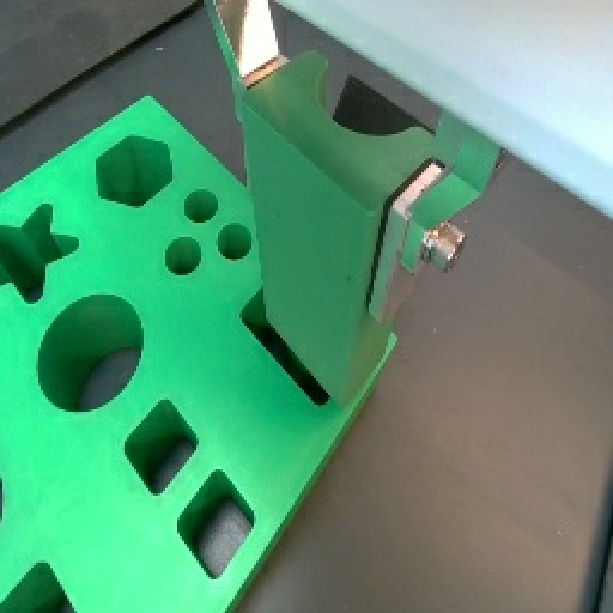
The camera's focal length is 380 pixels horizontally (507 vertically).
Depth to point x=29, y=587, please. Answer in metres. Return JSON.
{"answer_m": 0.159}

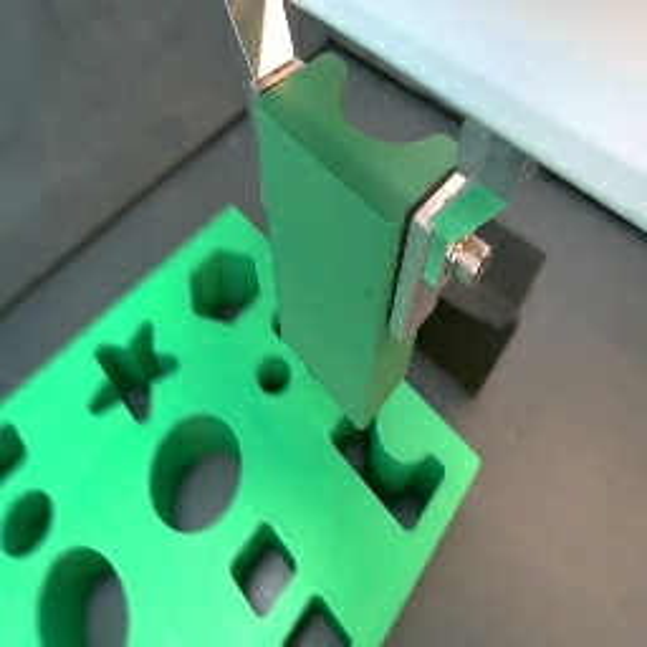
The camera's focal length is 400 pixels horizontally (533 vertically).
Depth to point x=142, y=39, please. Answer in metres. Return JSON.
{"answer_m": 0.374}

